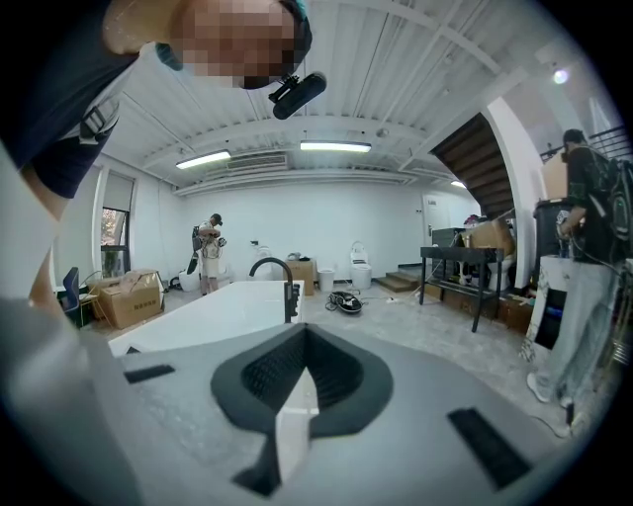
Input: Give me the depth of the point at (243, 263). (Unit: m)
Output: Approximately 3.329 metres.
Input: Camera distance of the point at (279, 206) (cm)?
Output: Maybe 328.6 centimetres.
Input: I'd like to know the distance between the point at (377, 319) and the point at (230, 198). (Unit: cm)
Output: It comes to 380.1 centimetres.
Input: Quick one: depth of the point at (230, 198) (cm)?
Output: Close to 324.6 centimetres.
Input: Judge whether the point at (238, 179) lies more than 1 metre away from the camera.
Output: Yep.
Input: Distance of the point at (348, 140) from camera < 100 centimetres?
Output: Nope.
